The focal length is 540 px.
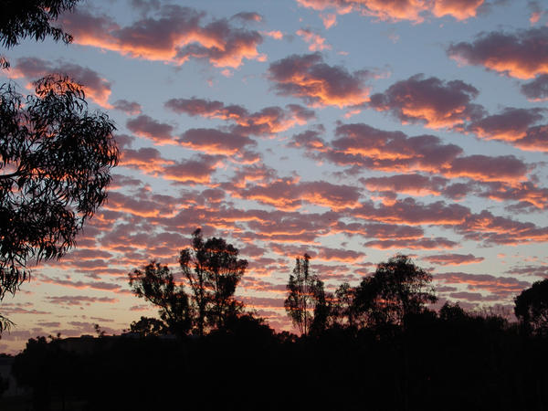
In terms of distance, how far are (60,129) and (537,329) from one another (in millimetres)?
75945

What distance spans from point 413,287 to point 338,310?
37.3 ft

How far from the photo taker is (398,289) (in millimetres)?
60812

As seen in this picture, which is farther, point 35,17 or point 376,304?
point 376,304

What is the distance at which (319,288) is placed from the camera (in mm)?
69562

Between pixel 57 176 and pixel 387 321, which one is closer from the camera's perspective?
pixel 57 176

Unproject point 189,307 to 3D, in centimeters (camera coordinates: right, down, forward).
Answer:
(-941, 1135, 6028)

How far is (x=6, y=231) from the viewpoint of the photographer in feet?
41.6

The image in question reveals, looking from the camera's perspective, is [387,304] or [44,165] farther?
[387,304]

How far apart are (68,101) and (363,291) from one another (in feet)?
171

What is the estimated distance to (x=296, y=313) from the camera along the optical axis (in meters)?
69.9

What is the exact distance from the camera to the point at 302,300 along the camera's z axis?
70.4m

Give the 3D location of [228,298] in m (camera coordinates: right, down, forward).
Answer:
(-5.12, 10.50, 61.28)

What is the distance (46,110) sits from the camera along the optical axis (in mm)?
14219

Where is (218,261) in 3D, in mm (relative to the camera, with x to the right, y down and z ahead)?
(-6330, 6434, 61969)

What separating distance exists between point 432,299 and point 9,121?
52.6 meters

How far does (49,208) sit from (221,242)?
49.6m

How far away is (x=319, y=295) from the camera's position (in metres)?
69.2

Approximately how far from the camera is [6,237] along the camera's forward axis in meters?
12.7

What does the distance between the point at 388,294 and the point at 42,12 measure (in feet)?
173

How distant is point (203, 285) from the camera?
61.2 meters
